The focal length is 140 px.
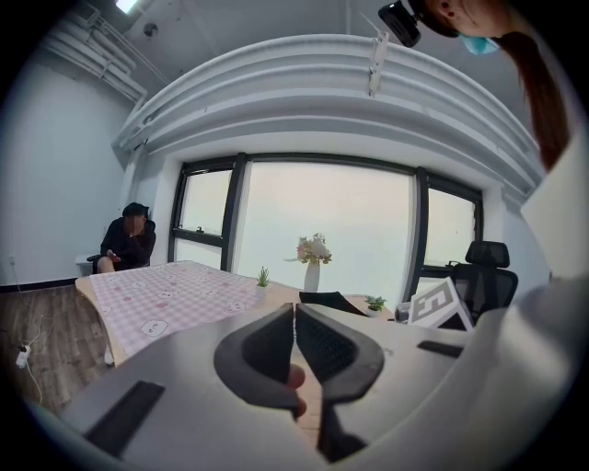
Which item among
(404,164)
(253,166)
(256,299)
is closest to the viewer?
(256,299)

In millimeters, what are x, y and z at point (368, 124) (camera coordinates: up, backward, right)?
(793, -766, 526)

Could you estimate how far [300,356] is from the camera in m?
0.306

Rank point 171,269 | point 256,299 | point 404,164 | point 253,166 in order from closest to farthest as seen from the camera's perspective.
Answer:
point 256,299
point 171,269
point 404,164
point 253,166

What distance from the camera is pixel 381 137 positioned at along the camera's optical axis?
0.745 m

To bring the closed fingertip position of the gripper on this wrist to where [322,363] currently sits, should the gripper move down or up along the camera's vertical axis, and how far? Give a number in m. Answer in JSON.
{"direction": "down", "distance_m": 0.025}

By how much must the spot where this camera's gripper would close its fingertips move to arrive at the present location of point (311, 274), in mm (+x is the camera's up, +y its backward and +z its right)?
(-145, -580, 77)

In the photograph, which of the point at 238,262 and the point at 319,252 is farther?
the point at 238,262

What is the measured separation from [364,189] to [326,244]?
0.581m

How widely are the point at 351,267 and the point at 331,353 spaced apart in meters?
1.150

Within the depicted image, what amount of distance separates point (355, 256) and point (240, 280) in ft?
2.928

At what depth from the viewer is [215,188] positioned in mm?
1372

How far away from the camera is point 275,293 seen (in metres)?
0.694

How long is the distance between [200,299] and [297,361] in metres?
0.455

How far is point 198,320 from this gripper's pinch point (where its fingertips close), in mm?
471

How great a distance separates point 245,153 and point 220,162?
34.0 cm

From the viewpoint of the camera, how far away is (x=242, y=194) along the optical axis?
1294mm

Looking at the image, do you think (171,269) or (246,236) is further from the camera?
(246,236)

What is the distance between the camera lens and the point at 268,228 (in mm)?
1255

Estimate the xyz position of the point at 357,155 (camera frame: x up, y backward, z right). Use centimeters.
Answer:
(68.1, -101.9, 52.8)

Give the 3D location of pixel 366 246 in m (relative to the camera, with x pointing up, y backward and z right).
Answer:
(-0.087, -1.077, 0.596)

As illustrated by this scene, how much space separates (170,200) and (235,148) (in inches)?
42.37

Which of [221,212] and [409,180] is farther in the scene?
[221,212]

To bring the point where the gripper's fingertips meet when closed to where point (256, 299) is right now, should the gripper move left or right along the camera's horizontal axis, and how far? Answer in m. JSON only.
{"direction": "left", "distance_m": 0.185}

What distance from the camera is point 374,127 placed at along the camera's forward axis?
758mm

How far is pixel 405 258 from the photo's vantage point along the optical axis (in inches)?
39.78

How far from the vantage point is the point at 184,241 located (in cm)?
147.1
